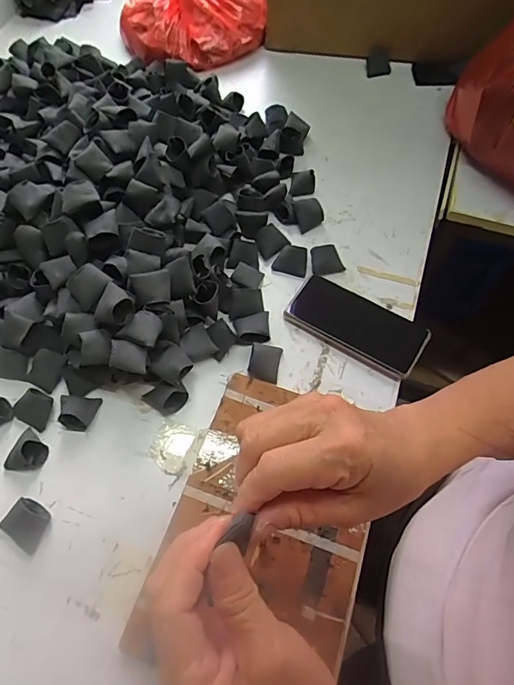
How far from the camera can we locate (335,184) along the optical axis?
2.175 feet

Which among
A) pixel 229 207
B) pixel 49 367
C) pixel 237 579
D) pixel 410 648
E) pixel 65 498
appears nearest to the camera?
pixel 237 579

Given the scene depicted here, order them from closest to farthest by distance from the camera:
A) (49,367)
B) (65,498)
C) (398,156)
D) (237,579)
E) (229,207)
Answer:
(237,579)
(65,498)
(49,367)
(229,207)
(398,156)

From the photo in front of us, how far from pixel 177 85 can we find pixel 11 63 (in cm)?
27.2

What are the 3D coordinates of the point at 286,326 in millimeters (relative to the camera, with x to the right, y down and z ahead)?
(36, -19, 536)

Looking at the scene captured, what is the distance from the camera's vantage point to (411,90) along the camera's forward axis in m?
0.74

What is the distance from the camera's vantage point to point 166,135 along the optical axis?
61.9 centimetres

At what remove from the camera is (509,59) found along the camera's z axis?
21.24 inches

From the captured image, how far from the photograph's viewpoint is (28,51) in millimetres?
753

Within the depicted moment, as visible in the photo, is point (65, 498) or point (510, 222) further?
point (510, 222)

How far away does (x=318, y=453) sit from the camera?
0.665 feet

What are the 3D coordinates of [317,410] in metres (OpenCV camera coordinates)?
(0.030, 0.034, 0.219)

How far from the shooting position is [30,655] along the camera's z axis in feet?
1.26

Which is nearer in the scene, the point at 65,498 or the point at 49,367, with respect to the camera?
the point at 65,498

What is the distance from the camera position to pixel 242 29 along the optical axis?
0.77m

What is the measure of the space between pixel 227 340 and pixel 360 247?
23.0cm

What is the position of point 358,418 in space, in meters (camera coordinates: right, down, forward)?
(0.050, 0.038, 0.219)

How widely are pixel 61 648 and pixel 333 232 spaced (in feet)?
1.81

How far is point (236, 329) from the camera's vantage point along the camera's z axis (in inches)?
20.90

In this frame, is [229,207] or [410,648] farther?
[229,207]

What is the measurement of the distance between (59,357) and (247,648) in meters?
0.40

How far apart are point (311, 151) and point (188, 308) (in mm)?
361

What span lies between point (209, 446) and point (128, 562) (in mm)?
131
